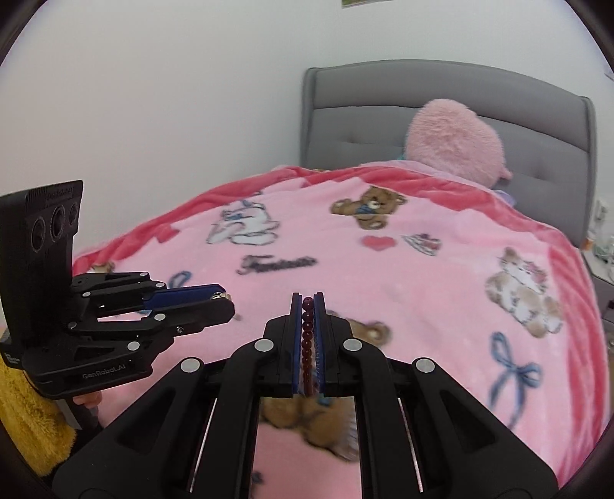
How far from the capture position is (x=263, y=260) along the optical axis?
0.505 m

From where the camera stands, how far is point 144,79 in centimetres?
59.8

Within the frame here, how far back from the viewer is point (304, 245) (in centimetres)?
54.4

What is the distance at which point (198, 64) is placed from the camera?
0.732 metres

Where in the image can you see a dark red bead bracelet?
[307,338]

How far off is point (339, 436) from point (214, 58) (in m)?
1.275

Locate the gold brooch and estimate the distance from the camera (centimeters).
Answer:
(219, 295), 15.1 centimeters

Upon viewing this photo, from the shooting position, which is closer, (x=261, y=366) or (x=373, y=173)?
(x=261, y=366)

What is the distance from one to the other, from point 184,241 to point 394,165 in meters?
0.736

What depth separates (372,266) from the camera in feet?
1.526

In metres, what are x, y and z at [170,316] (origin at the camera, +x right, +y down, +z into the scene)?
(-0.079, 0.043, 0.117)

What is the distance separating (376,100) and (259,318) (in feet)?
3.563

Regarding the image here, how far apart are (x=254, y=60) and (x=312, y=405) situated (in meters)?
1.316

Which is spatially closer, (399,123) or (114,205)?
(114,205)

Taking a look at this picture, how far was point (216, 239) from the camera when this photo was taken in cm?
58.5

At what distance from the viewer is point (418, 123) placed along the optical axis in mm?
711

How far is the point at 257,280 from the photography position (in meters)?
0.461

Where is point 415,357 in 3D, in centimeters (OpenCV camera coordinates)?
(15.4, 16.3, 28.0)

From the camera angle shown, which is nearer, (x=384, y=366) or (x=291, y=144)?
(x=384, y=366)
